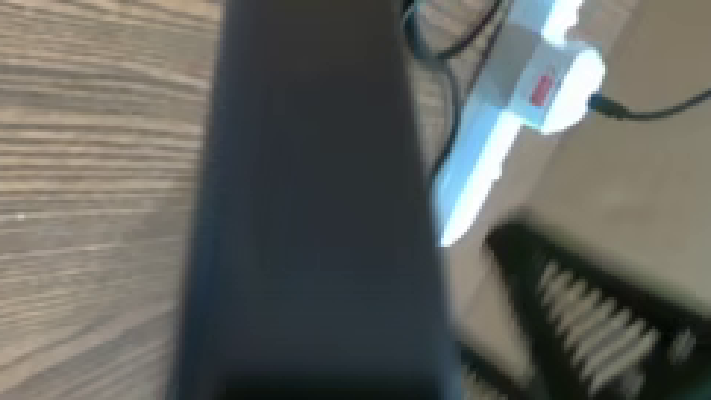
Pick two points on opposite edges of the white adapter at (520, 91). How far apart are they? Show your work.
Physical span ≈ 6.3 cm
Opposite edges: (480, 73), (579, 118)
Span in the image = √((579 - 480)² + (118 - 73)²) = 109 px
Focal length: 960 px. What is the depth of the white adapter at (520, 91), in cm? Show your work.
Depth = focal length · physical span / span in the image = 960 · 6.3 / 109 = 55.5 cm
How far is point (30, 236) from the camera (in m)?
0.274
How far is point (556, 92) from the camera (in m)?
0.534
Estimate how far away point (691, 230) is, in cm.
89.4
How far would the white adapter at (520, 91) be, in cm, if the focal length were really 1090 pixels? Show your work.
Depth = focal length · physical span / span in the image = 1090 · 6.3 / 109 = 63.0 cm
